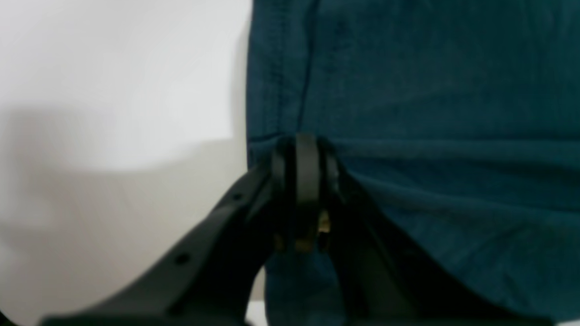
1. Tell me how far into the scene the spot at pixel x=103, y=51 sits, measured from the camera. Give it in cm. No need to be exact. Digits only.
14
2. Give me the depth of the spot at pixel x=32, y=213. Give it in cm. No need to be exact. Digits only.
19
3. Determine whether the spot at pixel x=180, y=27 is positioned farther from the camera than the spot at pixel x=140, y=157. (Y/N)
N
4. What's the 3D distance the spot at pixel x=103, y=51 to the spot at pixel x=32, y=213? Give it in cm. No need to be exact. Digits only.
13
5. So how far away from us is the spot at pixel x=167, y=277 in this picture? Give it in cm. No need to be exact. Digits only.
6
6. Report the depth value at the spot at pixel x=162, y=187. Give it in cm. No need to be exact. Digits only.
15
